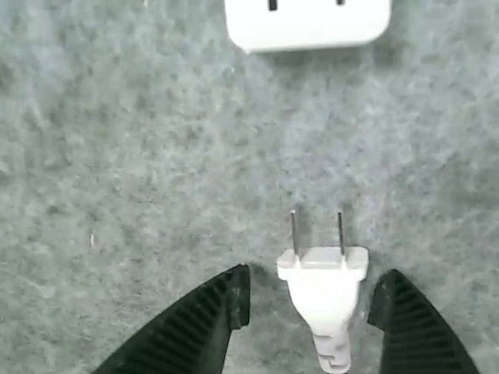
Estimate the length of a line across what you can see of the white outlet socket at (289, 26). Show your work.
Real size ≈ 3.0 cm
Endpoints: (227, 26), (387, 26)
Size in pixels = 387 − 227 = 160 px
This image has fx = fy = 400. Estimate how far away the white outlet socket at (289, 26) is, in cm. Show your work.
Depth = focal length × real size / size in pixels = 400 × 3.0 / 160 = 7.5 cm
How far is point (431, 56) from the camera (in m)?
0.094
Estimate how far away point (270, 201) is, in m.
0.114
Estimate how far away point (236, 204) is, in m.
0.115
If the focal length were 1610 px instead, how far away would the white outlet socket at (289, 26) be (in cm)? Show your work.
Depth = focal length × real size / size in pixels = 1610 × 3.0 / 160 = 30.2 cm
